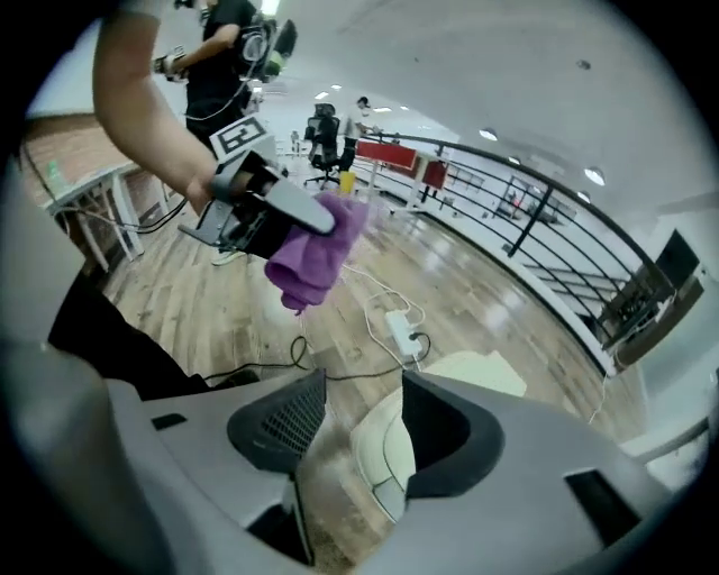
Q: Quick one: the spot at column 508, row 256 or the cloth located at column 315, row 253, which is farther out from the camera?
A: spot at column 508, row 256
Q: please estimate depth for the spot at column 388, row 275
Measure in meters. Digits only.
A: 1.05
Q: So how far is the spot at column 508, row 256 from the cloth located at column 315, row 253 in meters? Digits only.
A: 2.11
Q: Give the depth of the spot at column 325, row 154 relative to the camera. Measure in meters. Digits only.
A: 1.94
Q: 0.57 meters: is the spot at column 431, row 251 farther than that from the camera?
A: Yep
